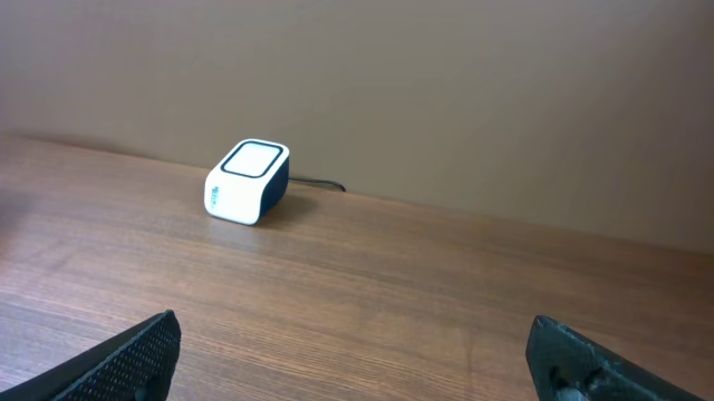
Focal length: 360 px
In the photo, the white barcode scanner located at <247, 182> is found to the left of the gripper.
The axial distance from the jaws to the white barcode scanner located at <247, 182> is 387 millimeters.
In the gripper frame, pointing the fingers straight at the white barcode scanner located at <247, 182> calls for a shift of 149 millimeters left and 113 millimeters down.
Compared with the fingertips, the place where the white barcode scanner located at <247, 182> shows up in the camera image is higher.
